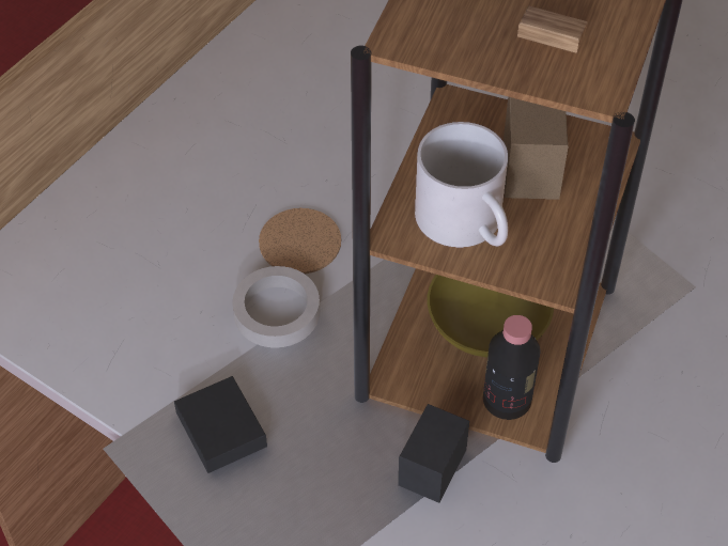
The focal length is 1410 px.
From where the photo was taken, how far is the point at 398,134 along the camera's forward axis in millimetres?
1893

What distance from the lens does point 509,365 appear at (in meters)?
1.531

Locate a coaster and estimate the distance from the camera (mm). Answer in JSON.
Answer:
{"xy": [300, 239], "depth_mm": 1777}

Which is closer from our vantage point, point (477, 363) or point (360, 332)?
point (360, 332)

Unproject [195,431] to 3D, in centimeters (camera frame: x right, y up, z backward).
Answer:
(-19.0, -17.8, -158.1)

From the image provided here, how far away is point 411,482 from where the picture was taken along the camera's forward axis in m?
1.549

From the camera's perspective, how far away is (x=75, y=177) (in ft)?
6.056

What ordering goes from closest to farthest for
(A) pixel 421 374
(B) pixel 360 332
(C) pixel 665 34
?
1. (C) pixel 665 34
2. (B) pixel 360 332
3. (A) pixel 421 374

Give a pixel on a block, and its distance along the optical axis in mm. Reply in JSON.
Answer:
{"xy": [552, 29], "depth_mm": 1198}

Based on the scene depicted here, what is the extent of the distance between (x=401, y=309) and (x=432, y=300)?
5.0 centimetres

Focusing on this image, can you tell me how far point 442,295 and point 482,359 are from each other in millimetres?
93

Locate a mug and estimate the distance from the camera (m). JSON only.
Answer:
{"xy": [462, 166], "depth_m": 1.450}

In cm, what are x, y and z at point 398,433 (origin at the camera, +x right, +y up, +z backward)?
(3.9, -18.3, -161.0)

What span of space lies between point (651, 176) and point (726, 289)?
0.196m

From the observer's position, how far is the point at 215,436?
1.577 m

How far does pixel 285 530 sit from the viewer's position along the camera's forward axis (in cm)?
153.6

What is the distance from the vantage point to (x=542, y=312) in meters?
1.674

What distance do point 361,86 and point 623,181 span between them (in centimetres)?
37.6

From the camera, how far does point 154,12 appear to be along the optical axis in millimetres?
1856
